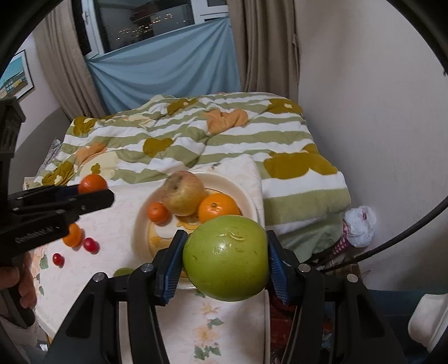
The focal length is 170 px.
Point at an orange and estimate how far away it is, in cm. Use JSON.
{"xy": [220, 203], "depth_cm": 23.5}
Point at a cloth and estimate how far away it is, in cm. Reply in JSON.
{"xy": [189, 61], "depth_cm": 107.3}
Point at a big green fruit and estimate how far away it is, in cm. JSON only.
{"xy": [226, 263], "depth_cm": 7.9}
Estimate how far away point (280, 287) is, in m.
0.070
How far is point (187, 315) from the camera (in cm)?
19.0
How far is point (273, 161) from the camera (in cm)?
51.0
